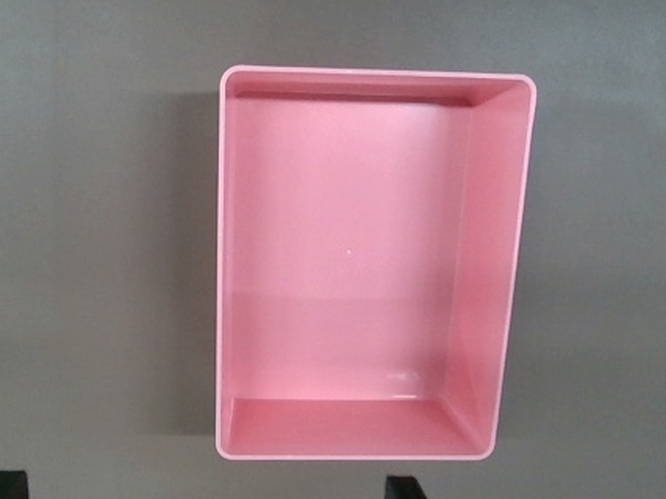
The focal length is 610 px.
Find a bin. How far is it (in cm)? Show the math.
Location: (483, 266)
Opposite edges: (371, 458), (378, 70)
Span in the image = √((378 − 371)² + (458 − 70)²) = 388 px
True span ≈ 32.4 cm
Distance = focal length × true span ÷ span in the image = 610 × 32.4 ÷ 388 = 50.9 cm
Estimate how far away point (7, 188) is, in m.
0.558
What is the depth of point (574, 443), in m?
0.630
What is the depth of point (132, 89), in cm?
54.3
